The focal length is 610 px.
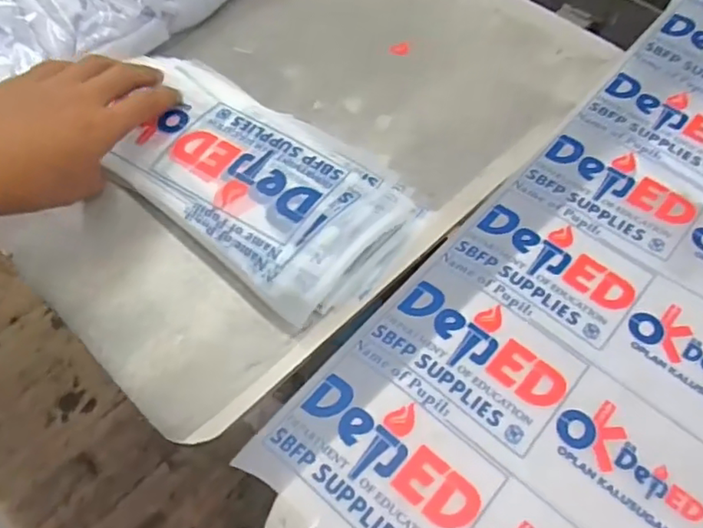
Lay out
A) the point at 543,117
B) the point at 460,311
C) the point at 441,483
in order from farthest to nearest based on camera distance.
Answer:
the point at 543,117 > the point at 460,311 > the point at 441,483

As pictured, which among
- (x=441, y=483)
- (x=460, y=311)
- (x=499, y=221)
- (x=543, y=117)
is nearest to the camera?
(x=441, y=483)

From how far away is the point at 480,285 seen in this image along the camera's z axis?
0.445 m

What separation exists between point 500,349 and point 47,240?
13.29 inches

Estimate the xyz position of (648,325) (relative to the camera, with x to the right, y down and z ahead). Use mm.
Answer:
(211, 44, 431)

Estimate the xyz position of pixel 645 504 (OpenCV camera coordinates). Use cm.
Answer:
(17.5, 14.3, 36.1)

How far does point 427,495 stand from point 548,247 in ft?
0.695

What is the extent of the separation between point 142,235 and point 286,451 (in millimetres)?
200

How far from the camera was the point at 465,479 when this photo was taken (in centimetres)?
36.6

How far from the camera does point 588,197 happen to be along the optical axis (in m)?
0.495

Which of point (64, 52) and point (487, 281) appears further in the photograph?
point (64, 52)

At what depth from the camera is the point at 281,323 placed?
41.3cm

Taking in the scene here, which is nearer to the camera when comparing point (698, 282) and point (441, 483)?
point (441, 483)

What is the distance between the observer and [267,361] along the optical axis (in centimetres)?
40.6

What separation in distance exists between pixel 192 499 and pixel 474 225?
2.812ft

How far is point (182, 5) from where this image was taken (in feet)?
1.850

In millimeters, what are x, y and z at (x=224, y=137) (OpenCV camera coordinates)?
(-100, -100, 478)

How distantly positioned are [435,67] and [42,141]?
0.355 meters

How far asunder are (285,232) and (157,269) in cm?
10.1

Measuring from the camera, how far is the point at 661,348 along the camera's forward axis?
0.422 metres

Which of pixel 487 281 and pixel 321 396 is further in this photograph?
pixel 487 281

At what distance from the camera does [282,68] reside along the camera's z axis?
1.897 feet

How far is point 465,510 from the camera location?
1.166 ft
